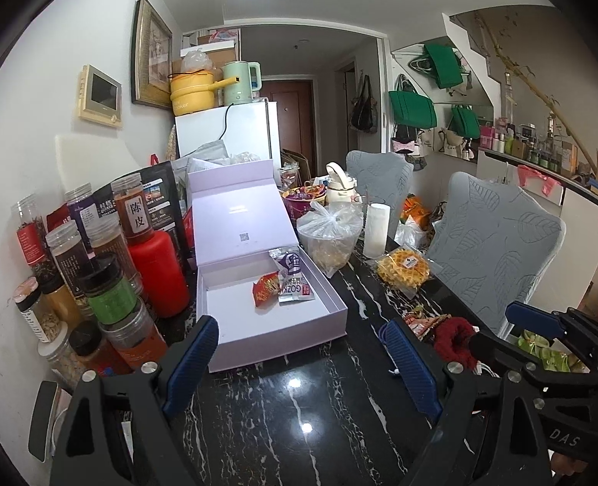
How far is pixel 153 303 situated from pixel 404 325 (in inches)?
16.51

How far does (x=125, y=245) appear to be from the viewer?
0.942 feet

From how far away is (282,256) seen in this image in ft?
1.534

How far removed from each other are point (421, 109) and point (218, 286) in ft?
6.791

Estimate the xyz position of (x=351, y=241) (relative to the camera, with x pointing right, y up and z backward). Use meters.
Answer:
(0.111, 0.004, -0.487)

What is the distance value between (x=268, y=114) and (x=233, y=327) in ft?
3.359

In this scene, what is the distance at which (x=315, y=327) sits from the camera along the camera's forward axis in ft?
1.052

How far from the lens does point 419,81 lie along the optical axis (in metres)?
1.671

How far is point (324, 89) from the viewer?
315.1 cm

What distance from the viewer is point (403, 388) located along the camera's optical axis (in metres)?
0.251

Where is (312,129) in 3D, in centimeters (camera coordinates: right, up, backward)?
(23.5, 197.5, -377.9)

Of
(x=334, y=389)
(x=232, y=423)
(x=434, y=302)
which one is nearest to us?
(x=232, y=423)

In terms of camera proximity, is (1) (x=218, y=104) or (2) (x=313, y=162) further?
(2) (x=313, y=162)

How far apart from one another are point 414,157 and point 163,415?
7.746 feet

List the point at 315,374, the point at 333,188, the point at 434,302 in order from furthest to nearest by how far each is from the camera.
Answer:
the point at 333,188 → the point at 434,302 → the point at 315,374

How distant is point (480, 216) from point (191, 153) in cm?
91.8

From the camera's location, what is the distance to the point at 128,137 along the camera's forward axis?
59.0cm

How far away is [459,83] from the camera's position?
1.500 m

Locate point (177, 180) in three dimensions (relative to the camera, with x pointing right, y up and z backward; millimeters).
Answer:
(-403, 211, -691)

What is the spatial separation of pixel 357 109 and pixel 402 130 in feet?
1.868

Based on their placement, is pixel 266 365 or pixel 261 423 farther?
pixel 266 365

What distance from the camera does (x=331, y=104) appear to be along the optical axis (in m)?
3.063

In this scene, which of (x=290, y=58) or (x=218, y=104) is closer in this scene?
(x=218, y=104)
